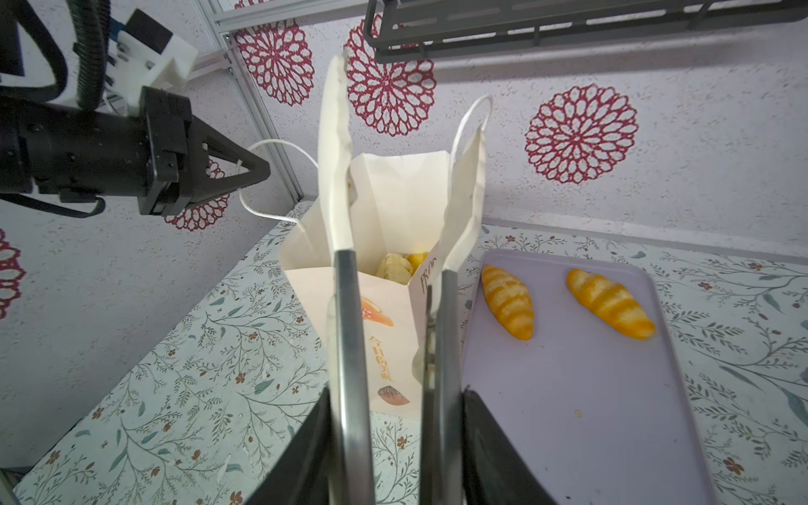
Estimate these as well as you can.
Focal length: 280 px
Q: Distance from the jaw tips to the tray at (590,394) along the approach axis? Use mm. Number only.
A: 184
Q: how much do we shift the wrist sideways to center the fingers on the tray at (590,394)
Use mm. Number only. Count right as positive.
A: 250
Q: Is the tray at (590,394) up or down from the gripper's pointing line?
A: down
